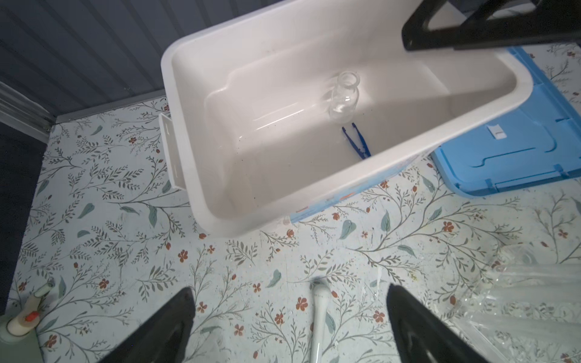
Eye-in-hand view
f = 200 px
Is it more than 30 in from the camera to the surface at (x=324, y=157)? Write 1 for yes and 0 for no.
0
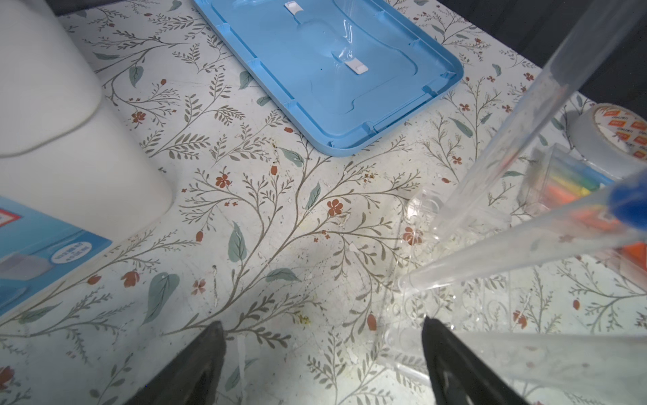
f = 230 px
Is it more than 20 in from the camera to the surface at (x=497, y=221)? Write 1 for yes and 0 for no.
0
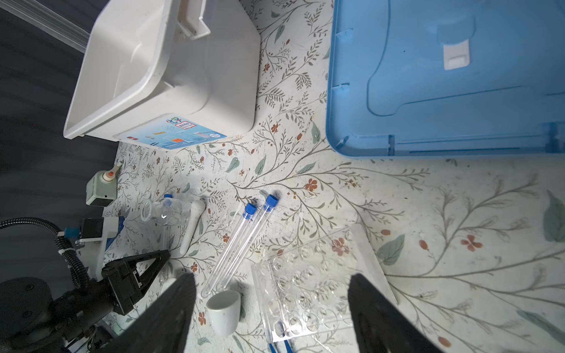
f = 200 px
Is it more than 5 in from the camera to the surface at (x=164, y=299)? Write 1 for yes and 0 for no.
0
